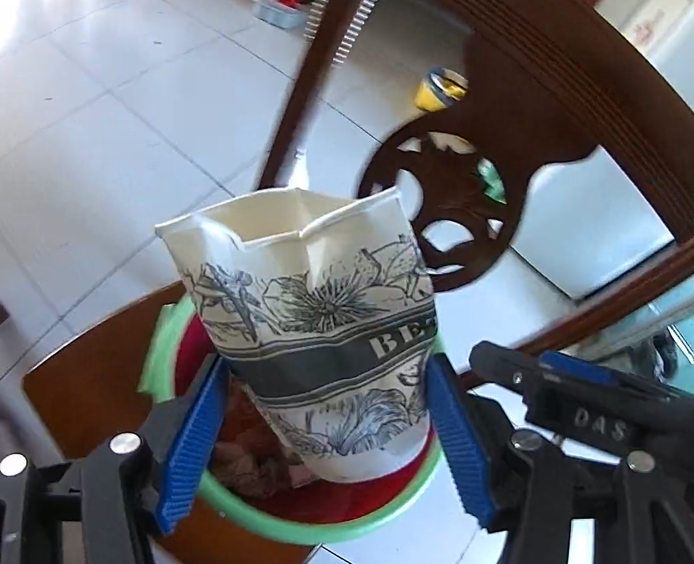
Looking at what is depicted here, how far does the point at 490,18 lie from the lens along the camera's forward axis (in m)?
0.261

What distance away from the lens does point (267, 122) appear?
1.318 meters

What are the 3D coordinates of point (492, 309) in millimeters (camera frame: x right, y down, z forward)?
(489, 96, 1317)

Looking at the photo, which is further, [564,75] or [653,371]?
[653,371]

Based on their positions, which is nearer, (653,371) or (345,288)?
(345,288)

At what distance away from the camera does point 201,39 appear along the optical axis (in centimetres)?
140.3

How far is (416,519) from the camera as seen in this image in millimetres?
924

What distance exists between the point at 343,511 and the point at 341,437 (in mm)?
222

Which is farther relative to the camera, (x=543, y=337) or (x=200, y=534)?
(x=200, y=534)

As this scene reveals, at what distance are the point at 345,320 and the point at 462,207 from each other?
0.977 ft

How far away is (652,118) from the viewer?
23.0cm

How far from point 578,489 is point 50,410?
556mm

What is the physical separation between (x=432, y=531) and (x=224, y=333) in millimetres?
1076

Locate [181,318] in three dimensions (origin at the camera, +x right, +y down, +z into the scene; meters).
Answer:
(-0.127, 0.029, 0.297)

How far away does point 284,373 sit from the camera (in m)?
0.110

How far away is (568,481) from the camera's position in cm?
6.7

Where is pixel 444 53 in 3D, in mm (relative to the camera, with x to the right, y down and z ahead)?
(565, -1281, 2016)

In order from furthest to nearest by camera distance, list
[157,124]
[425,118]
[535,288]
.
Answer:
[535,288] → [157,124] → [425,118]

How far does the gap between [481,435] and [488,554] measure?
120.2 centimetres

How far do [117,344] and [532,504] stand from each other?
1.742 ft

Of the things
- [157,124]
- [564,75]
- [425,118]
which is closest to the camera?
[564,75]

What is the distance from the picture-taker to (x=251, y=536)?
17.45 inches

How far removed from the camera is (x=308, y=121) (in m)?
0.434
